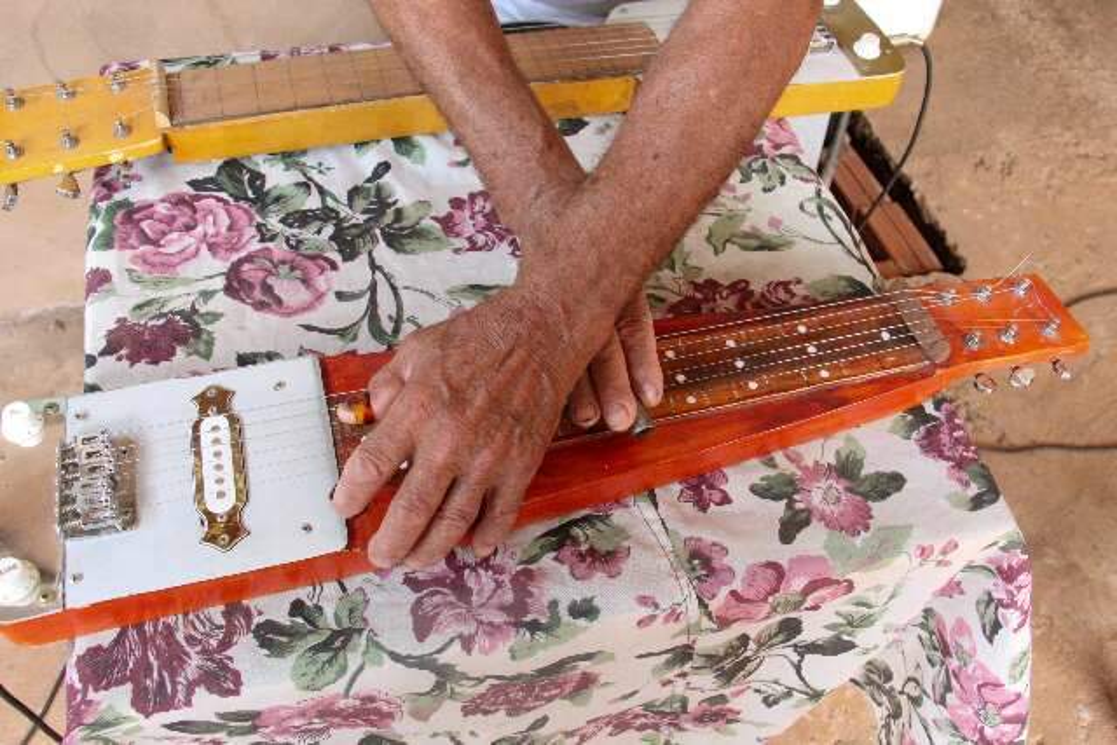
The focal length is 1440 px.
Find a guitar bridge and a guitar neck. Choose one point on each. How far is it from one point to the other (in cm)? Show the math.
Guitar bridge: at (95, 487), depth ≈ 97.3 cm
Guitar neck: at (393, 75), depth ≈ 131.0 cm
Gap in the image plane ≈ 38.4 cm
Depth gap = 131.0 - 97.3 = 33.7 cm
Straight-line distance = √(gap in the image plane² + depth gap²) = √(38.4² + 33.7²) = 51.1 cm
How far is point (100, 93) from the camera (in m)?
1.29
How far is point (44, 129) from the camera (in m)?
1.26
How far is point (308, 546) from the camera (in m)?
0.98
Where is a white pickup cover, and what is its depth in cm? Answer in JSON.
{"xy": [170, 480], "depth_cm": 99.7}
